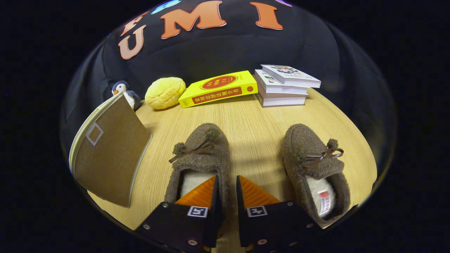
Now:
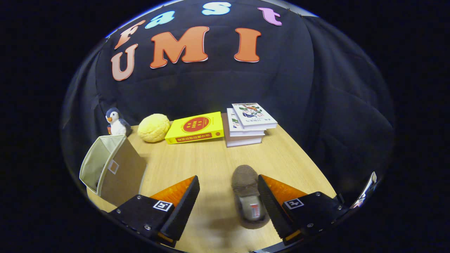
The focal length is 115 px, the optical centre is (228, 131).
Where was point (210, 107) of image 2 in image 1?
[233, 70]
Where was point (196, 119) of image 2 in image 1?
[218, 78]
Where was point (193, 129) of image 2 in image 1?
[216, 85]
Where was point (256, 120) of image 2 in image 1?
[297, 76]
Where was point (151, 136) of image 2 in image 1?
[161, 100]
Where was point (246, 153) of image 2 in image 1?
[291, 115]
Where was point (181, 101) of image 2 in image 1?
[199, 66]
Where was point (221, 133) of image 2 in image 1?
[254, 88]
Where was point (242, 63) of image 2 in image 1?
[266, 30]
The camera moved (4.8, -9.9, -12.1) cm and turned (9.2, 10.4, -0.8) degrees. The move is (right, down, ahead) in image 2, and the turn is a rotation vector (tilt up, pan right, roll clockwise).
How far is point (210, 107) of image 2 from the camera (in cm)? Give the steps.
In image 1: (233, 70)
Lens distortion: too large to triangulate
Depth ≈ 70.2 cm
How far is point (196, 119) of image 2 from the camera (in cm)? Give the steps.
In image 1: (218, 78)
Lens distortion: too large to triangulate
Depth ≈ 55.0 cm
